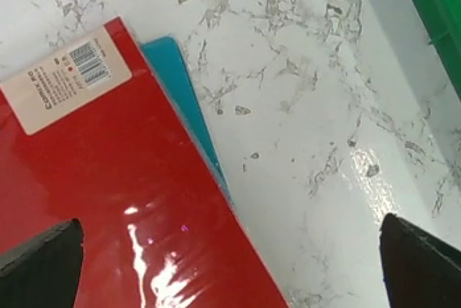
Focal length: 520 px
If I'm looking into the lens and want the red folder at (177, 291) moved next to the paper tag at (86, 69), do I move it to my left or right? Right
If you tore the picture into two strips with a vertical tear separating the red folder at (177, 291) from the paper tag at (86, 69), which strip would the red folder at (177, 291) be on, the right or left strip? Right
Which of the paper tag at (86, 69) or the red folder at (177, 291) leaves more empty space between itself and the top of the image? The red folder
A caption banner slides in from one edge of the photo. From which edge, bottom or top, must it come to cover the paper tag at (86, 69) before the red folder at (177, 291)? Top
